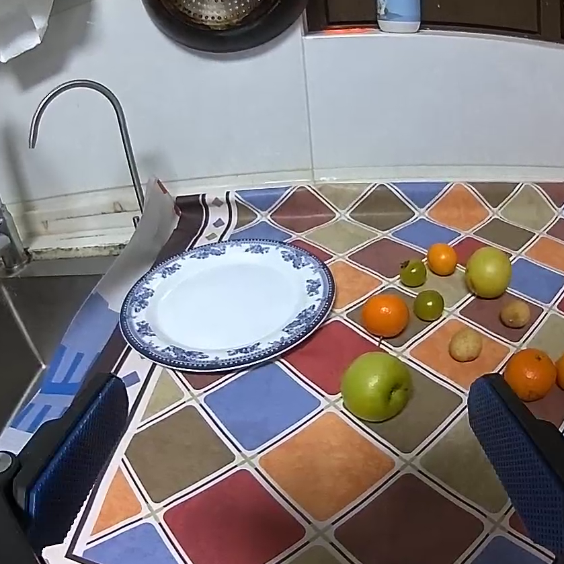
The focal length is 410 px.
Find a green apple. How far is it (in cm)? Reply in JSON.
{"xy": [375, 385], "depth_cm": 26.2}
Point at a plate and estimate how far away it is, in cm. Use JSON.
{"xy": [222, 306], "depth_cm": 41.2}
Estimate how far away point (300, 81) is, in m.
0.510
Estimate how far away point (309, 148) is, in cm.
55.9
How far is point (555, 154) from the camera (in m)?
0.531
